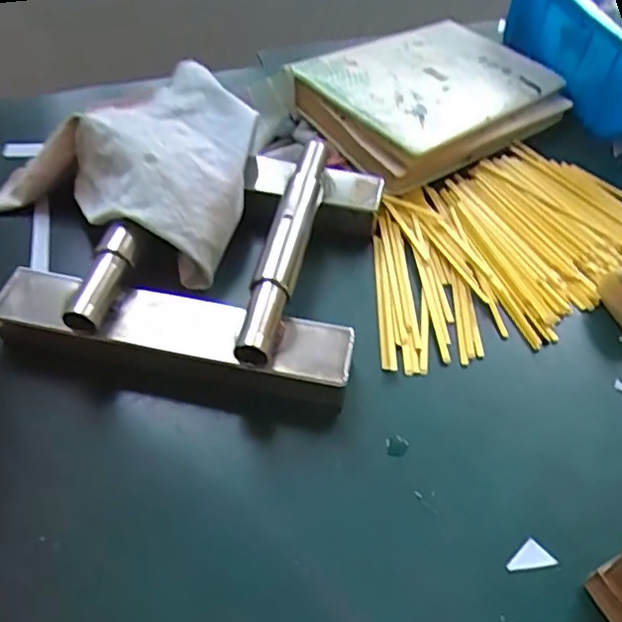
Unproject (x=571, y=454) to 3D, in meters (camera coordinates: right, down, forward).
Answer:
(0.140, 0.077, 0.325)

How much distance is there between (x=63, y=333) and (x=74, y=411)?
0.043 m

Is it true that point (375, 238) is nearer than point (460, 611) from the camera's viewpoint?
No

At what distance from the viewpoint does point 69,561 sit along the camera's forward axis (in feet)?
0.910

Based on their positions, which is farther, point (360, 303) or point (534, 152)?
point (534, 152)

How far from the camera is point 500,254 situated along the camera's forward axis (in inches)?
16.10

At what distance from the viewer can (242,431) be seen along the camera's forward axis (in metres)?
0.326

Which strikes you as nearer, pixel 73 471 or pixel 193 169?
pixel 73 471

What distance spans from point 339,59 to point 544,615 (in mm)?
423

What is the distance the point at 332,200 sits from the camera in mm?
408

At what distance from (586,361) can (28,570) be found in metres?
0.318

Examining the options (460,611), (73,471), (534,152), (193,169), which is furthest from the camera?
(534,152)

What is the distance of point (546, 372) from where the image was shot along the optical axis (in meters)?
0.357

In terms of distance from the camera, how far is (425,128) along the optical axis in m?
0.445

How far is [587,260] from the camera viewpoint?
41.0 cm

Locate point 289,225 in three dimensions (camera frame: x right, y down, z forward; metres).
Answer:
(-0.013, -0.052, 0.365)

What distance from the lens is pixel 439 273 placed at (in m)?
0.400

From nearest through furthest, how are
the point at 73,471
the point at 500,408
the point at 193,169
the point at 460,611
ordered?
the point at 460,611
the point at 73,471
the point at 500,408
the point at 193,169

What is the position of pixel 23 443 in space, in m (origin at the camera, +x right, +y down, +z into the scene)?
(-0.150, 0.069, 0.317)

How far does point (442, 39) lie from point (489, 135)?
140 millimetres

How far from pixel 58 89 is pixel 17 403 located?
0.279 m

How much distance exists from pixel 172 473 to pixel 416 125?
29.8 centimetres

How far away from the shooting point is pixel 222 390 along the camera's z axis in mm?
329
